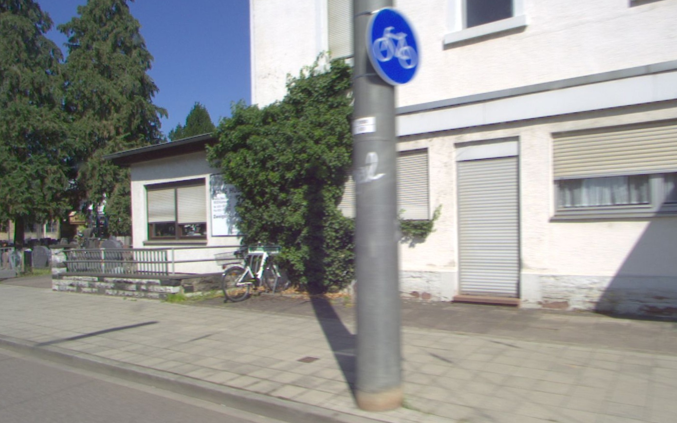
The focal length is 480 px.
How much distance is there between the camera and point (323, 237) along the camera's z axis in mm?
4140

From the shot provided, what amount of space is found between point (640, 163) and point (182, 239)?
1083cm

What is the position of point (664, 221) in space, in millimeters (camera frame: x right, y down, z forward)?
(4662, 126, 6496)

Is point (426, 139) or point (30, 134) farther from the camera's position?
point (30, 134)

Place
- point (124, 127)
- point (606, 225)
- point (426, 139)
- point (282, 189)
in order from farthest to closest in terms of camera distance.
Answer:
point (124, 127) > point (282, 189) > point (426, 139) > point (606, 225)

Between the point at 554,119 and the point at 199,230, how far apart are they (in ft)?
29.1

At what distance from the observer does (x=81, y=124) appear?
28.1 metres

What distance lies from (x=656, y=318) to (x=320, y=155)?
5556 mm

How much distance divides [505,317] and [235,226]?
652 centimetres

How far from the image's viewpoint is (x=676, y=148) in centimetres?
643

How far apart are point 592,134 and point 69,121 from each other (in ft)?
91.6

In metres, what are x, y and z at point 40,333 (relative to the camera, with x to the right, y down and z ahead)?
(-4.42, 1.76, 7.43)

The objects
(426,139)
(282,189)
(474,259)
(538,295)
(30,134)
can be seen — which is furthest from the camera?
(30,134)

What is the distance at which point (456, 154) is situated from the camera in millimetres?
8443

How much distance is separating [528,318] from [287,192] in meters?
5.47

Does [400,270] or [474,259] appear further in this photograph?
[400,270]

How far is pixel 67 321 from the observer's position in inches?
328

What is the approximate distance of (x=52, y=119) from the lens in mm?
25936

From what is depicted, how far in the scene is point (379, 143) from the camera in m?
9.37

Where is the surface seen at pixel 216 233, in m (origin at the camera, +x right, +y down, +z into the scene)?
(-3.02, 0.53, 12.18)

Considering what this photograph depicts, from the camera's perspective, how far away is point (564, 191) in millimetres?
7459

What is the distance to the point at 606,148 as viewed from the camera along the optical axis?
7009mm

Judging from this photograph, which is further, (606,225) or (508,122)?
(508,122)
